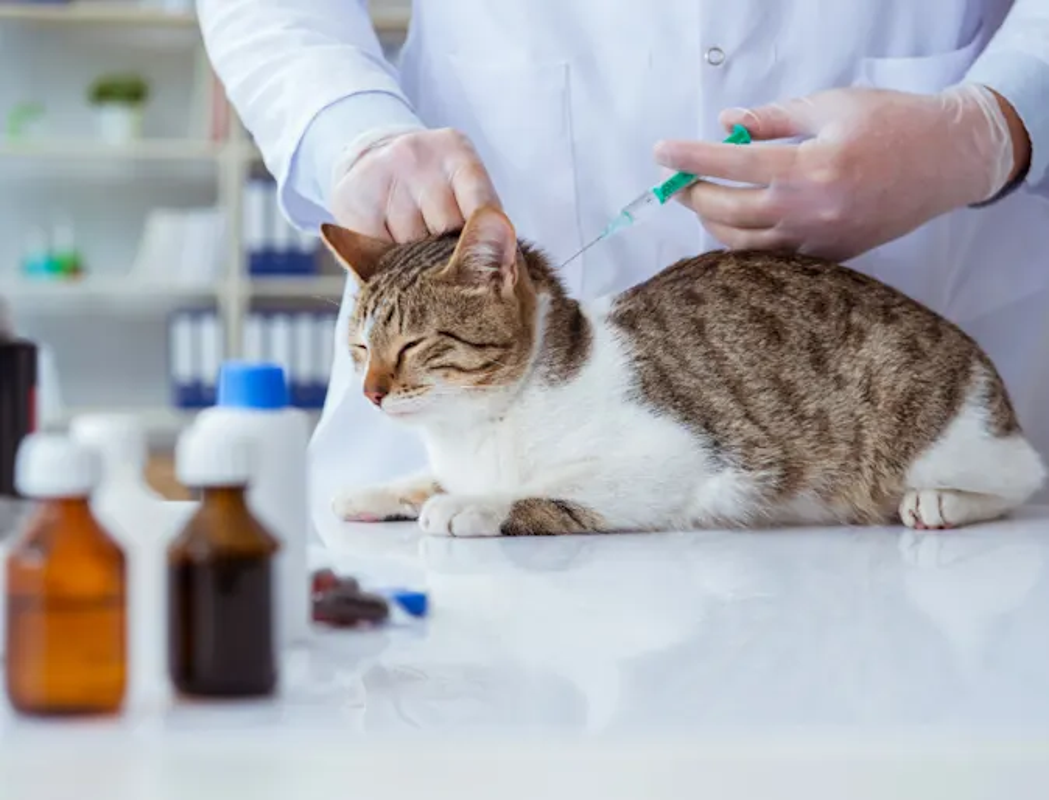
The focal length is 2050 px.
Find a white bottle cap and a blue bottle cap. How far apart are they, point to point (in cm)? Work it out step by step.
White bottle cap: at (55, 467), depth ≈ 64.5 cm
Blue bottle cap: at (252, 385), depth ≈ 77.2 cm
Gap across the image ≈ 5.3 cm
Depth gap = 77.2 - 64.5 = 12.7 cm
Total distance = sqrt(gap across the image^2 + depth gap^2) = sqrt(5.3^2 + 12.7^2) = 13.8 cm
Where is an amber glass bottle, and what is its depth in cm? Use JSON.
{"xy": [221, 578], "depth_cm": 66.7}
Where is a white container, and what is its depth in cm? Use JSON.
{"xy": [136, 539], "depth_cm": 84.2}
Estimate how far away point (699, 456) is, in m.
1.239
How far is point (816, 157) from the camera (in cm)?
125.2
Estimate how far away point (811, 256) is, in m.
1.356
